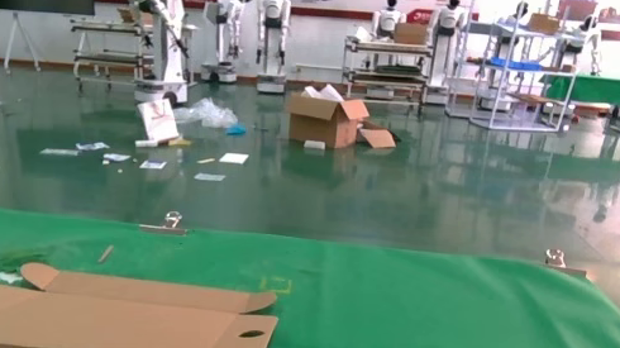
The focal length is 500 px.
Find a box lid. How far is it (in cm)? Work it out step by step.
Pixel: (61, 282)
Endpoints: (22, 275), (268, 306)
Size in pixels = sqrt((268 - 22)**2 + (306 - 275)**2) = 248 px
Actual size ~ 29.9 cm
Distance from the camera = focal length * actual size / size in pixels = 500 * 29.9 / 248 = 60.3 cm
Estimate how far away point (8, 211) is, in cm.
77.9
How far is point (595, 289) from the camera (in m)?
0.662
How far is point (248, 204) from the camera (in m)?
2.963
